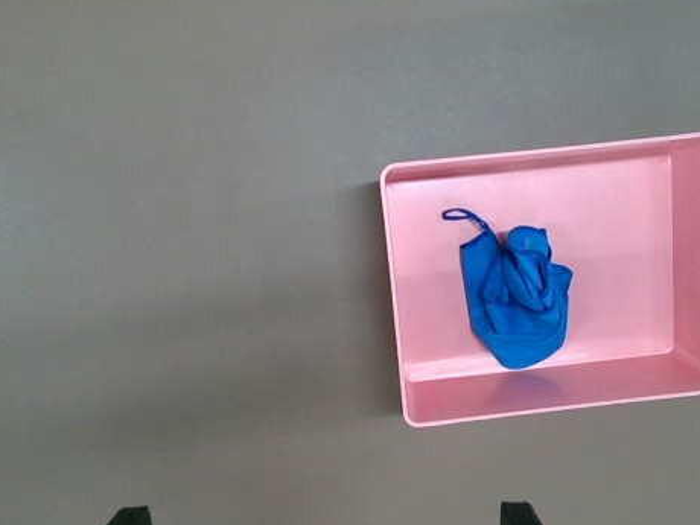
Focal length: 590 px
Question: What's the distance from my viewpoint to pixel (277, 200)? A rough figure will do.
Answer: 609 mm

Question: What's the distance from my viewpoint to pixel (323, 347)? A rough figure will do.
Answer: 628 mm

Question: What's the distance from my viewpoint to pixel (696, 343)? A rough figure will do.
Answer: 590 mm

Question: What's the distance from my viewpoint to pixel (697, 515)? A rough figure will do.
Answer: 652 mm

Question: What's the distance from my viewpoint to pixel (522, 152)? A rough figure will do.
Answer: 511 mm

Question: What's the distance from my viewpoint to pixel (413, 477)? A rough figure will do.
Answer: 646 mm

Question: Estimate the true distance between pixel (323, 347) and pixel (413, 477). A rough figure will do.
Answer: 181 mm

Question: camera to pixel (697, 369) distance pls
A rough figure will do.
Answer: 581 mm

